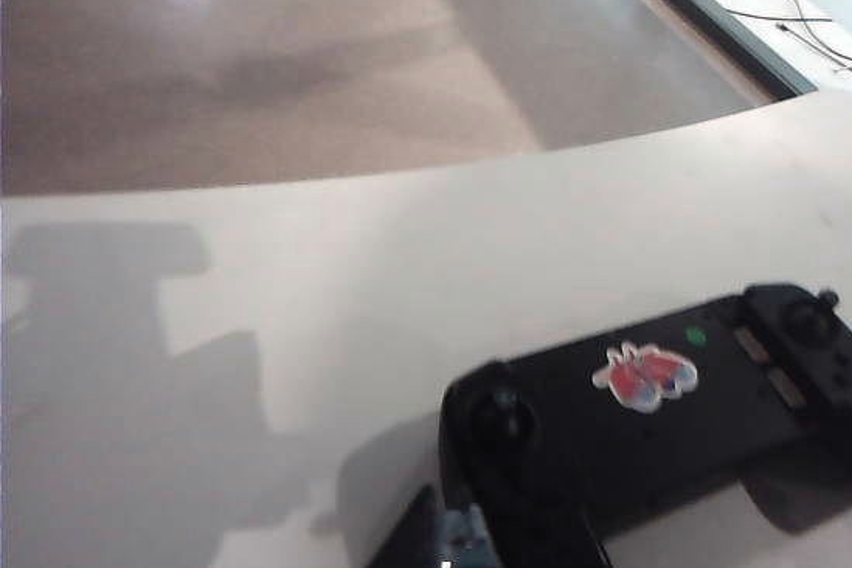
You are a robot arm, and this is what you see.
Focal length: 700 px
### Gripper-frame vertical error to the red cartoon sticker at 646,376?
Down 13.5 cm

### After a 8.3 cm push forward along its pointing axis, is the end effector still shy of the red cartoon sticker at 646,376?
Yes

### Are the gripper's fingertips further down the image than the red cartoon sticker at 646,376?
Yes

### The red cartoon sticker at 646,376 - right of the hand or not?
Yes

